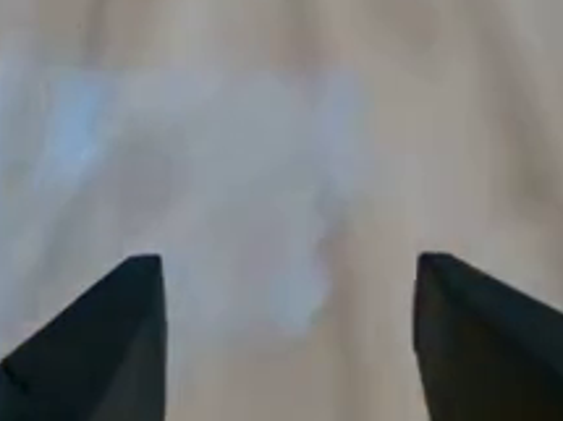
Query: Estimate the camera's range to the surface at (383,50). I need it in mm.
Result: 447 mm.
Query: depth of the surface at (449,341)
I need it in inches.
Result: 3.8 in.
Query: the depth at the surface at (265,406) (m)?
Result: 0.311 m.
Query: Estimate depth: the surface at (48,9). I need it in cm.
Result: 39.0 cm.
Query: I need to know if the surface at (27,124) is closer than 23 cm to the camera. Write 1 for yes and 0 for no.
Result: 0
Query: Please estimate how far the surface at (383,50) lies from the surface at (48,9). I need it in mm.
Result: 173 mm.
